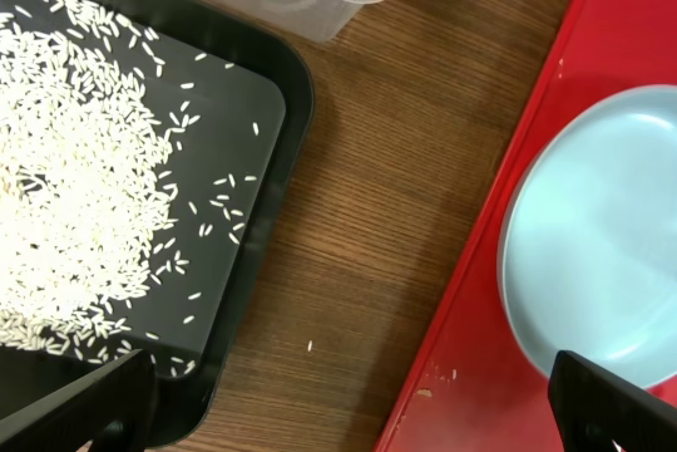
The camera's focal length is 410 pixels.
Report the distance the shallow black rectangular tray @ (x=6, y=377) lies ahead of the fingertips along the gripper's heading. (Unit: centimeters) Close to 6.6 centimeters.
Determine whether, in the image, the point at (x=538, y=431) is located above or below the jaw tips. In the image, the point at (x=538, y=431) is below the jaw tips.
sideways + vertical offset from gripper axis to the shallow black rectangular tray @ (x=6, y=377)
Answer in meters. Go 0.162 meters left and 0.072 meters down.
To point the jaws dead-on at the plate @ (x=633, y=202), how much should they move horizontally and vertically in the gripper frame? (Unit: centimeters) It's 17.0 centimeters right and 2.3 centimeters down in the gripper's frame.
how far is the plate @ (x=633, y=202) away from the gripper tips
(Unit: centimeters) 23.5 centimeters.
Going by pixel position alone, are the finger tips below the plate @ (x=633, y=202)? Yes.
